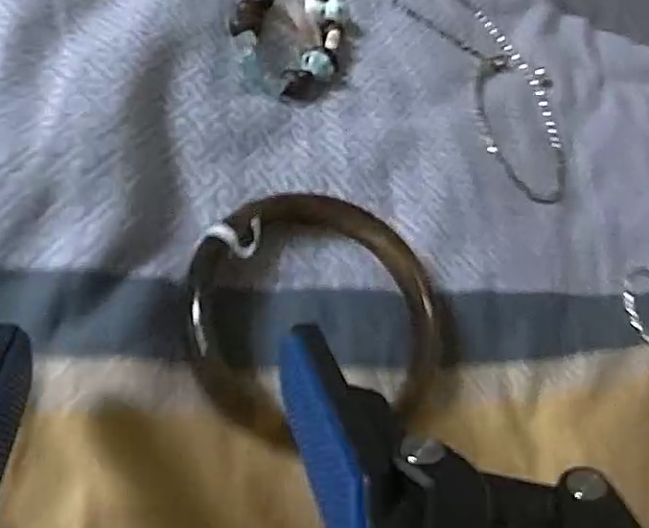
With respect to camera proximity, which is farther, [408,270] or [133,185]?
[408,270]

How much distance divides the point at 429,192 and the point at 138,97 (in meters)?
0.103

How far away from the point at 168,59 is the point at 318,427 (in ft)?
0.434

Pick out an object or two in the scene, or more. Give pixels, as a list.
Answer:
- silver chain [514, 94]
- dark bangle [413, 274]
- beaded bracelet [288, 36]

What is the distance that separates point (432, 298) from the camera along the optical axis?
18.1 cm

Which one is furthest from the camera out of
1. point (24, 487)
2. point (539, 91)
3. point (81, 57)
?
point (539, 91)

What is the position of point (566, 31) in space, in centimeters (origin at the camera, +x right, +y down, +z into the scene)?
(15.3, -12.9, 31.6)

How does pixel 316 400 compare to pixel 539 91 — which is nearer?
pixel 316 400

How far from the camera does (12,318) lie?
128 millimetres

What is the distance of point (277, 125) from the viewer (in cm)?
18.7

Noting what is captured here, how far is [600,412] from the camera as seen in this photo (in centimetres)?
19.8

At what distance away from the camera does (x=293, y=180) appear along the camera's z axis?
0.181 meters

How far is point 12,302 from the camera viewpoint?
0.427ft

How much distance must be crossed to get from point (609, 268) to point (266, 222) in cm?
15.7

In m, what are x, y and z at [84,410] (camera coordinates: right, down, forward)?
(-0.055, 0.036, 0.128)

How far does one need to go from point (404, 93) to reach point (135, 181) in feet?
0.372

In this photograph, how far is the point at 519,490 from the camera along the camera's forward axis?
0.089 m

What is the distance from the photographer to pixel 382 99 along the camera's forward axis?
21.3 cm
